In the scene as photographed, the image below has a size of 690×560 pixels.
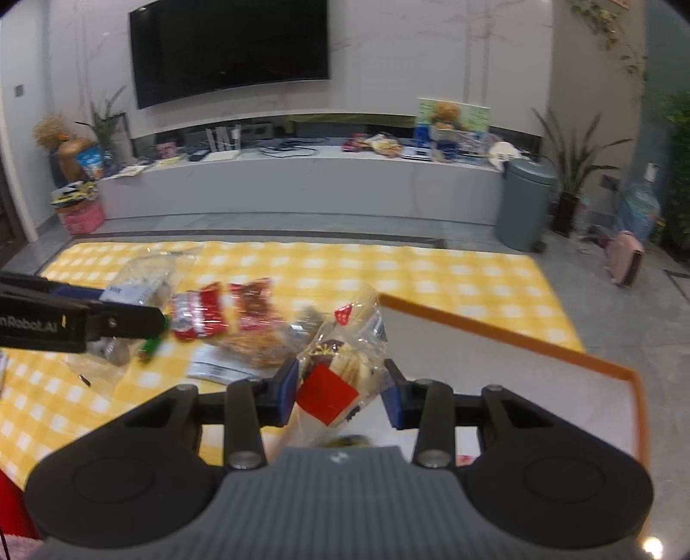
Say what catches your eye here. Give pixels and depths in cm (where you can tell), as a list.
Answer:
- orange box [508, 336]: 27.5 cm
- green sausage stick [149, 347]
- grey bin [523, 207]: 125.0 cm
- yellow checked tablecloth [431, 276]: 53.2 cm
- long TV bench [302, 181]: 153.8 cm
- red label [327, 395]: 12.8 cm

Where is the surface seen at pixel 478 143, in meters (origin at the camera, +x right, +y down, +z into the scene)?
(0.690, -0.753, 1.418)

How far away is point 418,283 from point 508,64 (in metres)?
1.537

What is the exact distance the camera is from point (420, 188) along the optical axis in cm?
148.2

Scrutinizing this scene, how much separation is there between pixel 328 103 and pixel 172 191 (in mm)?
1004

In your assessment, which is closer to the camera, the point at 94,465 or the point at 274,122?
the point at 94,465

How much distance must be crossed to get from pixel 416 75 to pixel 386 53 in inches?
7.47

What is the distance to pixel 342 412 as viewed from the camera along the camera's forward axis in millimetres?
129

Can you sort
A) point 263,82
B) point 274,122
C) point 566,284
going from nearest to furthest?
point 566,284 < point 263,82 < point 274,122

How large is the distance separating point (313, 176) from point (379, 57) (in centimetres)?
72.4

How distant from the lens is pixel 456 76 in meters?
1.307

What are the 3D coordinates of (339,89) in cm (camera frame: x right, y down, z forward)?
(-1.4, -105.0, 144.8)

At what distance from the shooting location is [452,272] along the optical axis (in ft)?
1.782

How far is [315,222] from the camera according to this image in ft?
5.204

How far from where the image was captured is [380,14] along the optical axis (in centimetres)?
114.8

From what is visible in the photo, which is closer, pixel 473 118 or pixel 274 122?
pixel 473 118

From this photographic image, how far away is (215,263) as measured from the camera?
0.573 m

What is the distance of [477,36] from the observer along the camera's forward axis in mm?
1139
